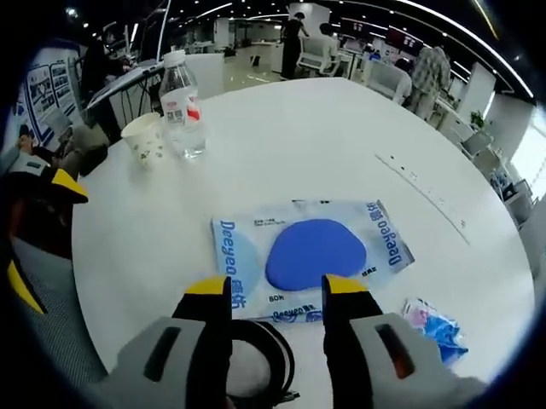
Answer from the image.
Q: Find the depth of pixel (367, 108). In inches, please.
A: 18.5
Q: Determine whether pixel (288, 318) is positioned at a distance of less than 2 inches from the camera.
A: no
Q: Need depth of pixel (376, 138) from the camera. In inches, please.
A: 13.8
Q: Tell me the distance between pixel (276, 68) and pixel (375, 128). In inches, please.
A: 150.1
